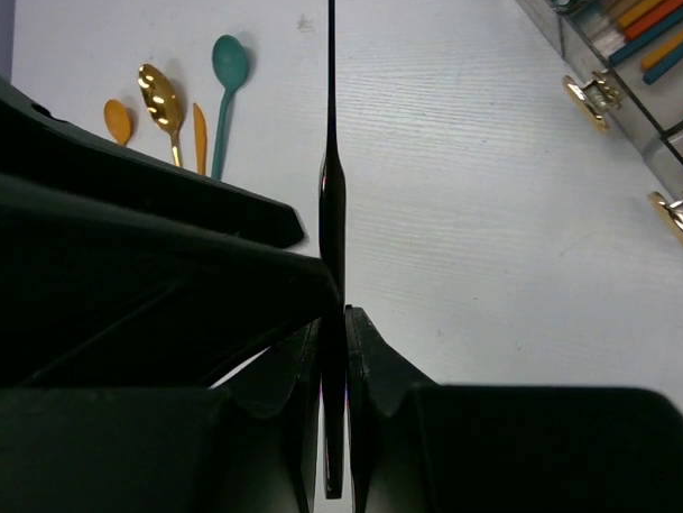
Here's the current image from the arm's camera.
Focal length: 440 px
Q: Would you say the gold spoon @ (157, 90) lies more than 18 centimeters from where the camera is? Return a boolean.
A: True
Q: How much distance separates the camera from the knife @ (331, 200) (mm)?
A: 110 millimeters, roughly.
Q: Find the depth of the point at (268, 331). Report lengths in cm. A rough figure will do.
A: Close to 10 centimeters.
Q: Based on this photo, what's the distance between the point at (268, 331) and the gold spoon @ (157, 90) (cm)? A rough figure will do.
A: 40 centimeters or so.
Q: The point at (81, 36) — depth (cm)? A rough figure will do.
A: The depth is 51 centimeters.
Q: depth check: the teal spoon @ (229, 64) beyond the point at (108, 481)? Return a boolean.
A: True
